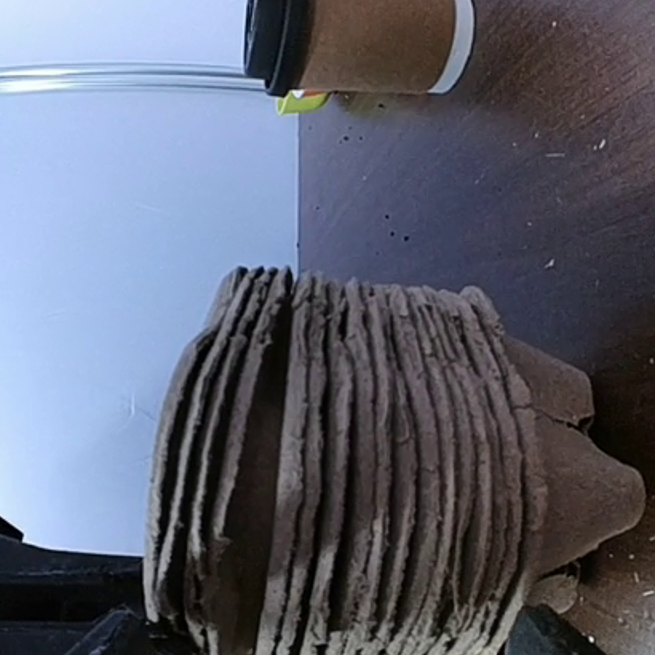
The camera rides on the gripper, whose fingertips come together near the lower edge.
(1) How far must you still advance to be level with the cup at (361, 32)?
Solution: 19 cm
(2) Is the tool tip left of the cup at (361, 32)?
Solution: Yes
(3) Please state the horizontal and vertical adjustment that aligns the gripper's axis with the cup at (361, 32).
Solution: Right by 2 cm; up by 13 cm
